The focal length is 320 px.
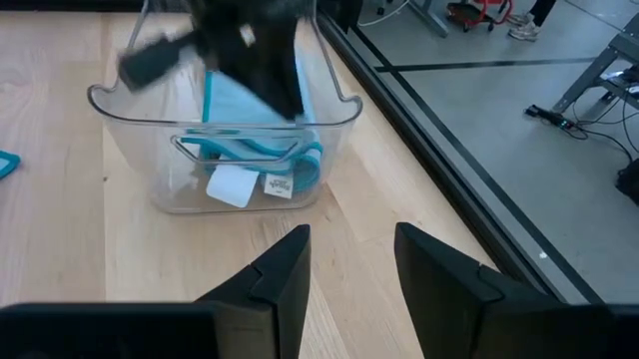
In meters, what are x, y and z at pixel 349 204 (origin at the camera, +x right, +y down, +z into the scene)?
(0.027, 0.022, 0.300)

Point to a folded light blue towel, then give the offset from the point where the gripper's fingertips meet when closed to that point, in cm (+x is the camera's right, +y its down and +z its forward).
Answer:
[241, 110], offset (-9.1, -9.0, 21.4)

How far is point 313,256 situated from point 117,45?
1.164ft

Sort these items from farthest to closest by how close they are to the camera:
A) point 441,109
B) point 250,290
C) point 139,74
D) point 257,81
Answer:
1. point 441,109
2. point 257,81
3. point 139,74
4. point 250,290

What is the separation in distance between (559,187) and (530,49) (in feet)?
5.920

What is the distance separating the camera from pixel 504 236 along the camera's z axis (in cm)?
28.7

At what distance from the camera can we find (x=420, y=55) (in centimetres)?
243.1

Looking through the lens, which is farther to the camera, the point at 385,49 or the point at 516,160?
the point at 385,49

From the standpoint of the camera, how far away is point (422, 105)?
2007mm

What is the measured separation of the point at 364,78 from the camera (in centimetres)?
42.3

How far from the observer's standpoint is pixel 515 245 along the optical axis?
282 mm

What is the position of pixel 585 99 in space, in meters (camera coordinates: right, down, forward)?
(1.896, -0.590, 2.294)

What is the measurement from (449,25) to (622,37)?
1.314m

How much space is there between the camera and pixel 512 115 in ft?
6.986

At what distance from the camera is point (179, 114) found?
1.092ft

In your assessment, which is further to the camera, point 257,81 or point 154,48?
point 257,81

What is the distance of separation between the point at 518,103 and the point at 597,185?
74.5 centimetres

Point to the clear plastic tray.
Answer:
(120, 126)

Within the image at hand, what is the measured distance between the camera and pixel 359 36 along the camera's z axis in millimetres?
2439
